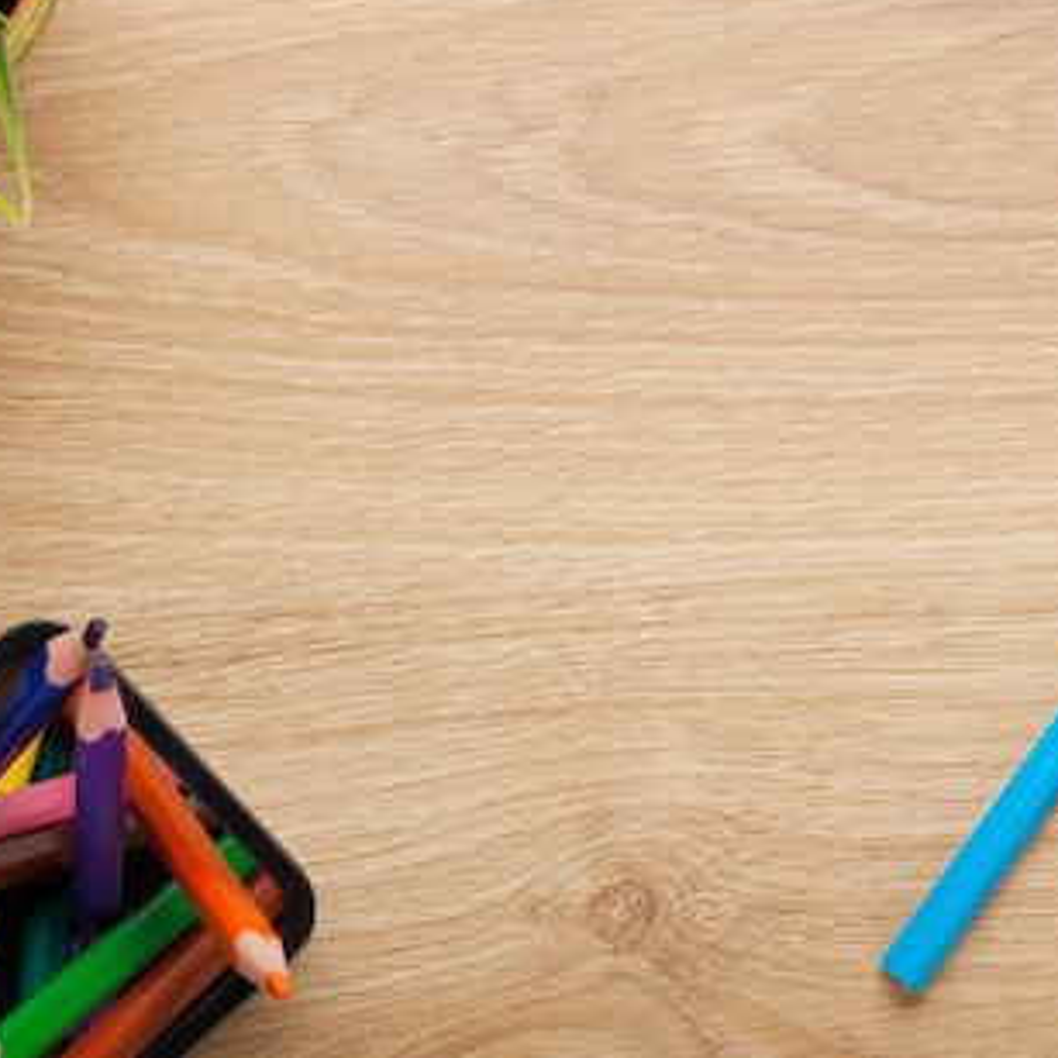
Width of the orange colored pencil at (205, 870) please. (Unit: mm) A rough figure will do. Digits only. 10
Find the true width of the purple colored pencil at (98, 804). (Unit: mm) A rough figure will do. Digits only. 9
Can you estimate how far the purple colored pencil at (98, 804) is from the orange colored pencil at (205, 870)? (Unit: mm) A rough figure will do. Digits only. 28
